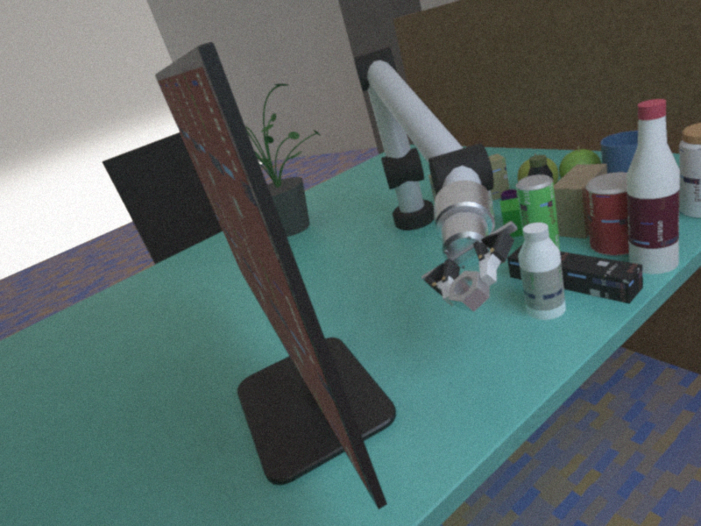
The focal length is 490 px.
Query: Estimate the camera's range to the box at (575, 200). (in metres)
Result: Close to 0.793 meters.
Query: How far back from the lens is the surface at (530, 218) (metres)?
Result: Around 0.754 meters.
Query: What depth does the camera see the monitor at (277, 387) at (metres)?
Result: It's roughly 0.683 meters from the lens.
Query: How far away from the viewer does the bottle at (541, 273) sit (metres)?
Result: Somewhere near 0.631 meters.
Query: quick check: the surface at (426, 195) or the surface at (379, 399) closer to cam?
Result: The surface at (379, 399) is closer.
